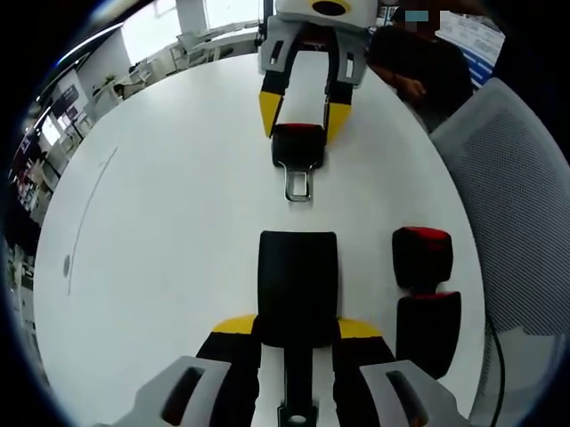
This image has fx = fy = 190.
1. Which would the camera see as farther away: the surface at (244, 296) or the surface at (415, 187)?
the surface at (415, 187)
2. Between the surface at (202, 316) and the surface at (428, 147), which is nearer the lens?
the surface at (202, 316)
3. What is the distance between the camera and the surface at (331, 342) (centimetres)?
10 centimeters
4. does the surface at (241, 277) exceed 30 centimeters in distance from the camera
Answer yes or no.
no
